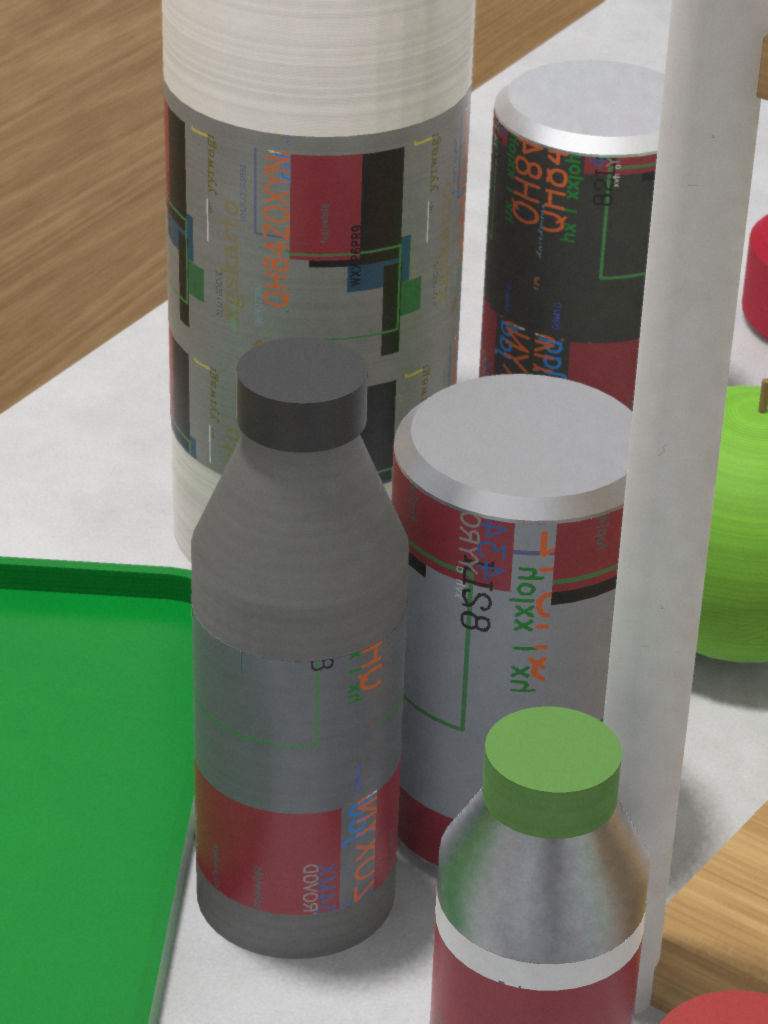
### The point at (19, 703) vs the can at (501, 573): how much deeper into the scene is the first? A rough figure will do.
about 113 millimetres

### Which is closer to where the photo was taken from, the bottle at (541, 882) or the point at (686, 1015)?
the point at (686, 1015)

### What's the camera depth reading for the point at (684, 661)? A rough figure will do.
about 580 millimetres

